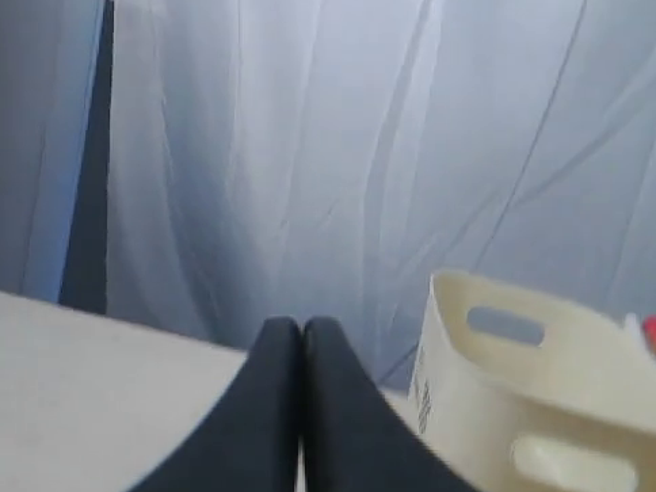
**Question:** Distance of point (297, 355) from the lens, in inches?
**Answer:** 4.0 inches

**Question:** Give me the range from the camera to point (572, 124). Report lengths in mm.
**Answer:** 778 millimetres

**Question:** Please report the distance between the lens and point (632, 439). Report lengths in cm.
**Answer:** 43.5 centimetres

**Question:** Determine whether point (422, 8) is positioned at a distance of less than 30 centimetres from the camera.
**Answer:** No

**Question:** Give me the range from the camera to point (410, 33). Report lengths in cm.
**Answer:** 76.8 centimetres

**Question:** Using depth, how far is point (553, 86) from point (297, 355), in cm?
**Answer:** 74.4 centimetres

